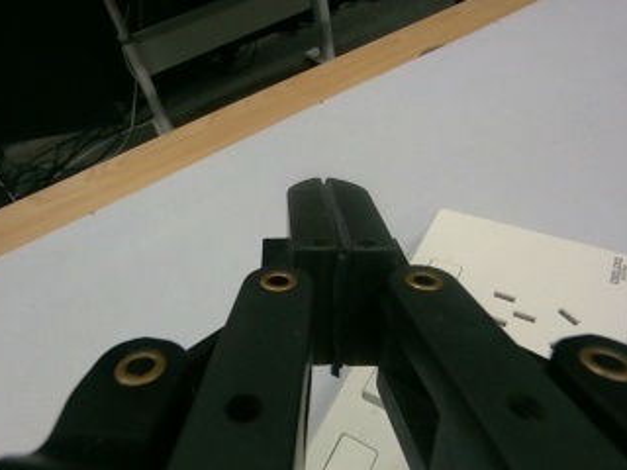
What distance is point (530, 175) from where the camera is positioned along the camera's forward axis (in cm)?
26.6

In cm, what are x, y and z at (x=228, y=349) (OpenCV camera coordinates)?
(-1.2, 1.7, 6.1)

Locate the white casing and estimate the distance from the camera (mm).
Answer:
(526, 284), 185 mm

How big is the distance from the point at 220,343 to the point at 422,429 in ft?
0.120

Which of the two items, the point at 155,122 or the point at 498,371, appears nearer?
the point at 498,371

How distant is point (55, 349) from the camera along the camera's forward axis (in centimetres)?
22.7

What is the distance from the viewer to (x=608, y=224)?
0.758 ft

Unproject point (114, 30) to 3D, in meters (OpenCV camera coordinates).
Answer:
(-0.756, -0.778, 1.573)

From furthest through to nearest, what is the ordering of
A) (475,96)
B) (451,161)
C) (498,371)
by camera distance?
1. (475,96)
2. (451,161)
3. (498,371)

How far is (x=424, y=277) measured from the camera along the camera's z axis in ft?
0.267

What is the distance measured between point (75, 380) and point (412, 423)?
0.659 ft

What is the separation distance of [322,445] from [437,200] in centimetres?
16.5

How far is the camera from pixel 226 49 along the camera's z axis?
2.110m

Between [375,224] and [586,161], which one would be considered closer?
[375,224]

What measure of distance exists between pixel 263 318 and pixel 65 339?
8.44 inches

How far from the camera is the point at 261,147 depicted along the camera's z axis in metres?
0.336

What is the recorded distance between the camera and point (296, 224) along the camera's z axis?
0.094 metres

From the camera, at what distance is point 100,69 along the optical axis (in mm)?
1633
